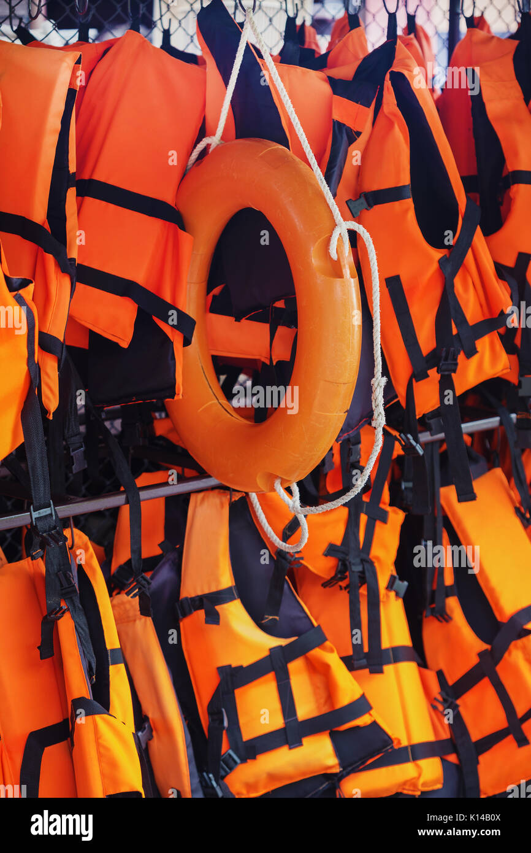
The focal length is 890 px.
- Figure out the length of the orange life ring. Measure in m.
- 0.60 m.
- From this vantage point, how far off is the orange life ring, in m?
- 1.46 m.
